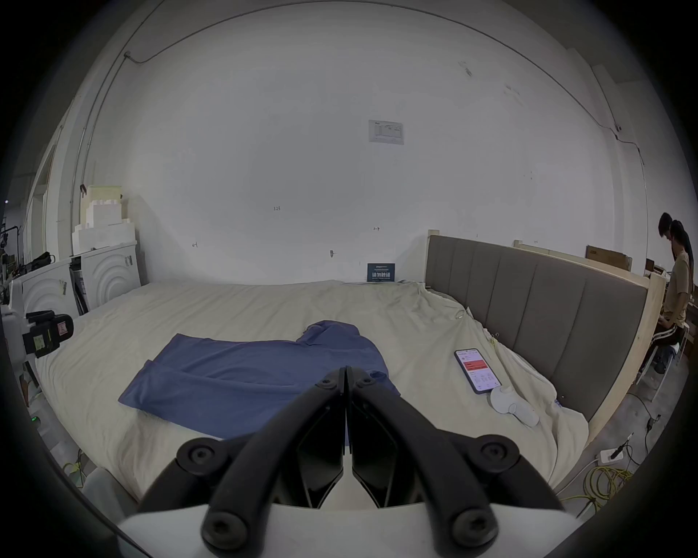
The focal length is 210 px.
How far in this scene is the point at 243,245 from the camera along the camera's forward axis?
3.932ft

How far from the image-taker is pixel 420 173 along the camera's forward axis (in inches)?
45.19

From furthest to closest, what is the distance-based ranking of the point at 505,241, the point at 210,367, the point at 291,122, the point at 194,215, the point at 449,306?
the point at 505,241, the point at 194,215, the point at 291,122, the point at 449,306, the point at 210,367

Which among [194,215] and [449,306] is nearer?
[449,306]

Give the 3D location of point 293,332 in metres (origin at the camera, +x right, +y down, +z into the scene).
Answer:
(-0.181, 0.173, 0.641)

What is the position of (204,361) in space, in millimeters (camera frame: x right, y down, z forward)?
(-398, 224, 448)

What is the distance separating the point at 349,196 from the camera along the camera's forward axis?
116.9 centimetres

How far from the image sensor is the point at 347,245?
1.241m

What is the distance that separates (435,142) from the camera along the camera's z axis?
109.3cm

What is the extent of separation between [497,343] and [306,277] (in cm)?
107.1

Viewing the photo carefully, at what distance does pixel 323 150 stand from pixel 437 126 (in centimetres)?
79.4

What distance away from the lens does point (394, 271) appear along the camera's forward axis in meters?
1.297

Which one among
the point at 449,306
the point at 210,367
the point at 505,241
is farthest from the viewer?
the point at 505,241

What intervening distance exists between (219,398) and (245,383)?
0.244 feet

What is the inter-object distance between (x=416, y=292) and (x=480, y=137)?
127.4cm

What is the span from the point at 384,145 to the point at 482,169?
2.420 feet

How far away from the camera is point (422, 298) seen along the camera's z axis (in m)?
0.905

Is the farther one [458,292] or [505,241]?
[505,241]

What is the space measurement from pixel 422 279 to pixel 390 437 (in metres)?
1.345

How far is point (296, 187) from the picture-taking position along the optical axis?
1136mm

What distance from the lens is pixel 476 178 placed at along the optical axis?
45.68 inches

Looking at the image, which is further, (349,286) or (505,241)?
(505,241)

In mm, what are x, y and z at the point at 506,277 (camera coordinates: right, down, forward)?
(476, -6, 509)
